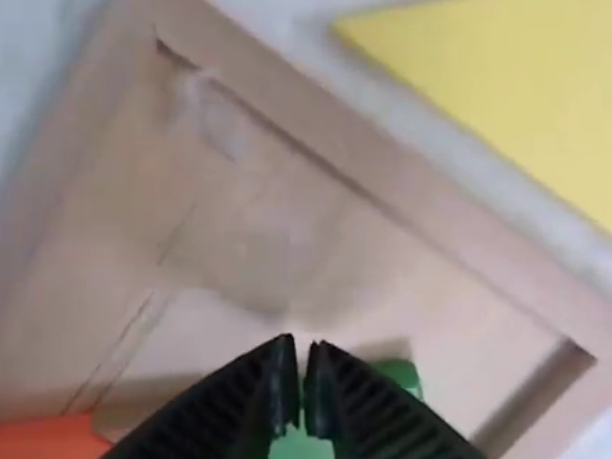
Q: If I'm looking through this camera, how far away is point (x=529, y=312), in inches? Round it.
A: 5 in.
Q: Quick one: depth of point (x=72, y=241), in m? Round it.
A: 0.12 m.
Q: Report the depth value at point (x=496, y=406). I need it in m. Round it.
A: 0.13 m.
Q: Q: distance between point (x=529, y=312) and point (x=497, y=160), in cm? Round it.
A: 3 cm.
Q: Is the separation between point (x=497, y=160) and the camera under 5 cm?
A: No.
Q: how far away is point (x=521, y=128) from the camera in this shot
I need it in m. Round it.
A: 0.11 m.
